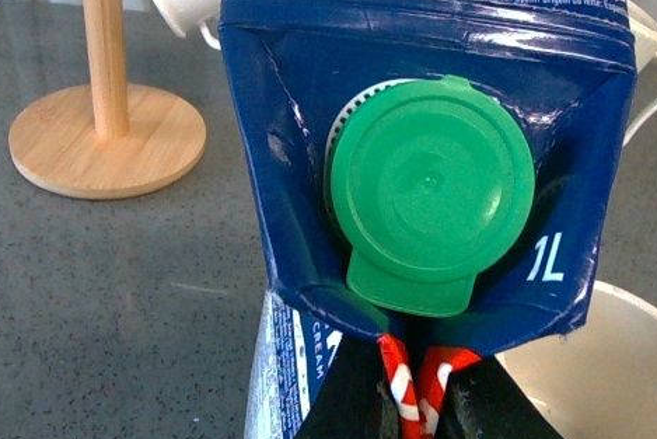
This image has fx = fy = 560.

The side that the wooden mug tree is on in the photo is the left.
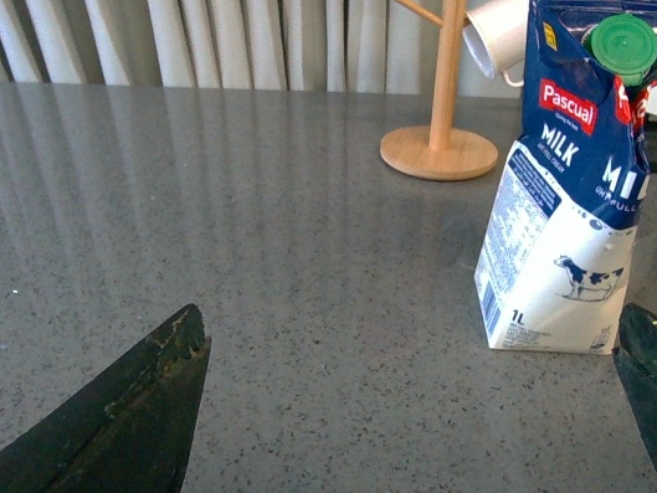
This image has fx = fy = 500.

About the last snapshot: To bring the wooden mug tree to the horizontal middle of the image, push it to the left.
